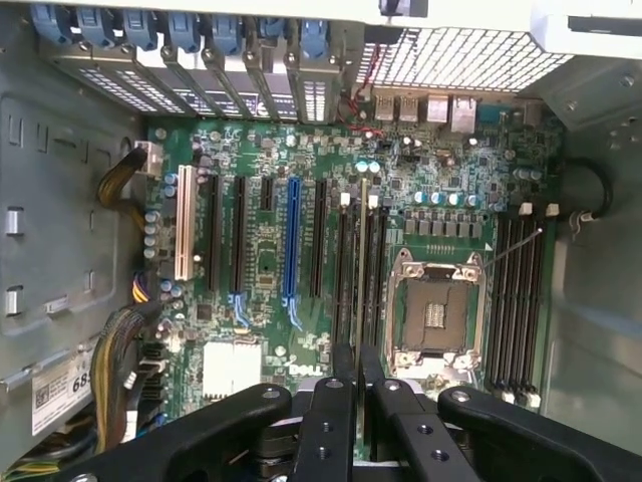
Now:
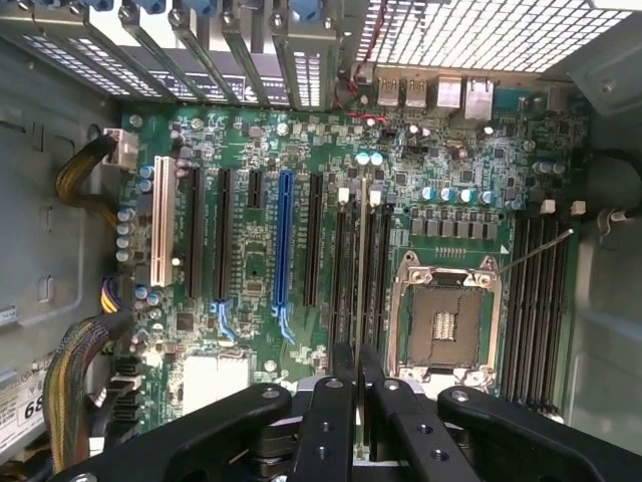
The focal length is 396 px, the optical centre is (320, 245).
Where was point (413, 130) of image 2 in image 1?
[407, 141]
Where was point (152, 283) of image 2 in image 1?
[177, 277]
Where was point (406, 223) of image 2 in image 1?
[401, 223]
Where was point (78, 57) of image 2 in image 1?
[120, 84]
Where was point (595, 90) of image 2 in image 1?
[561, 109]
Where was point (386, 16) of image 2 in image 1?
[382, 46]
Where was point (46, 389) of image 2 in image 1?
[93, 365]
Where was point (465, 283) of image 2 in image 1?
[454, 277]
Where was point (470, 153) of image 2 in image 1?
[458, 161]
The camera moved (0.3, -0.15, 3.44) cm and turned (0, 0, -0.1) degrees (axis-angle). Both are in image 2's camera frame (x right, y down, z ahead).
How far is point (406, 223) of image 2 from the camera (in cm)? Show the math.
Same point in image 1: (401, 223)
Lens distortion: small
With the camera's turn undone = (401, 223) rotated by (0, 0, 0.1) degrees = (401, 223)
Shift in x = 401 - 406 = -5 px, too small to triangulate
Estimated depth ~ 27.2 cm
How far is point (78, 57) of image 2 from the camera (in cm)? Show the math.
Same point in image 1: (120, 84)
Lens distortion: small
With the camera's turn undone = (120, 84) rotated by (0, 0, 0.1) degrees = (120, 84)
Shift in x = 120 - 78 = 42 px
Pixels from centre = 120 - 320 = -200 px
Depth = (focal length * move right - pixels from centre * move ahead) / shift = (396 * 0.3 - (-200) * 3.44) / 42 = (118.8 - (-688)) / 42 = 806.8 / 42 = 19.2 cm
